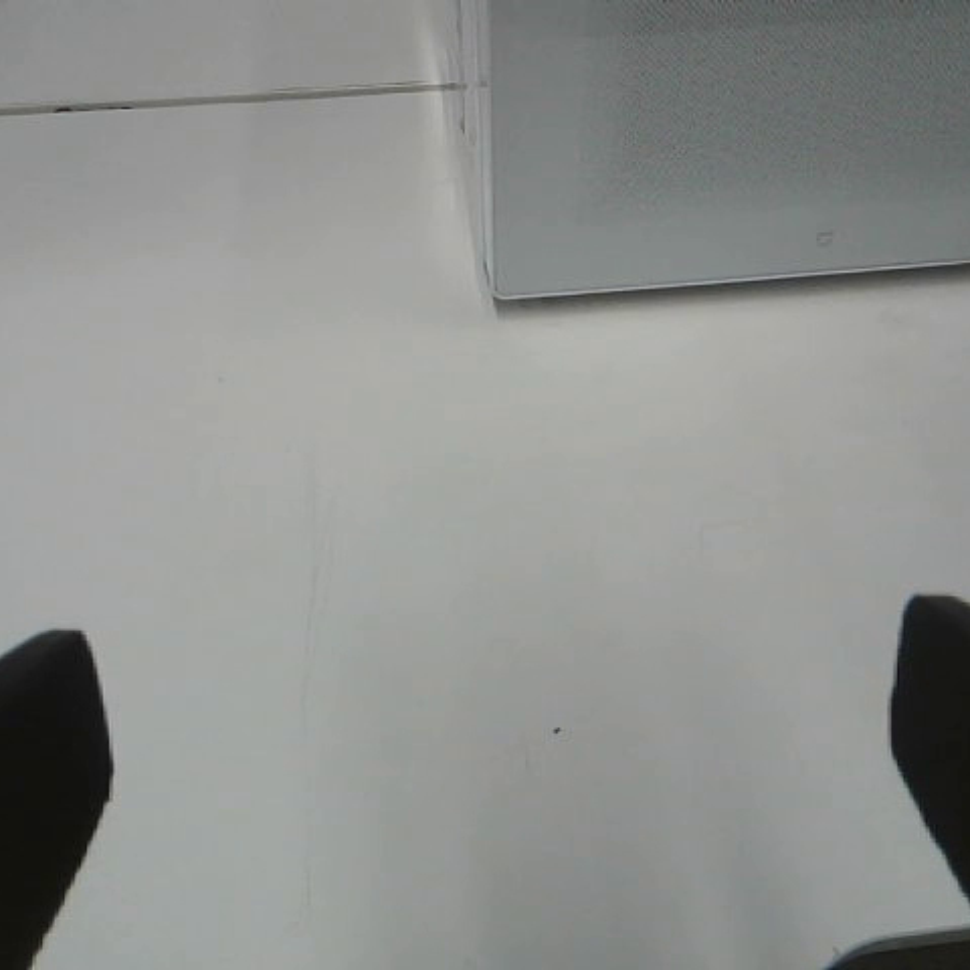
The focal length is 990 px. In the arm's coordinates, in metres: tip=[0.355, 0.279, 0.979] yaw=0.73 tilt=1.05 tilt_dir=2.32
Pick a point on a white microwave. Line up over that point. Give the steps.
White microwave: pixel (663, 142)
Going straight down, the gripper lands: below the image
Offset right in the image ≈ 0.073 m
Offset up in the image ≈ 0.352 m
Image right, in the arm's axes = (cos(yaw), sin(yaw)) = (cos(0.73), sin(0.73)) = (0.745, 0.667)
Image up, in the arm's axes = (-sin(yaw), cos(yaw)) = (-0.667, 0.745)
Move = offset right × image right + offset up × image up = 0.073 × (0.745, 0.667) + 0.352 × (-0.667, 0.745) = (-0.180, 0.311) m
New position = tip + move = (0.355, 0.279) + (-0.180, 0.311) = (0.175, 0.590) m
Length of the move = √((-0.180)² + 0.311²) = 0.359 m
Lined up to begin with (within 0.02 m)? 0.359 ≥ 0.02, so no
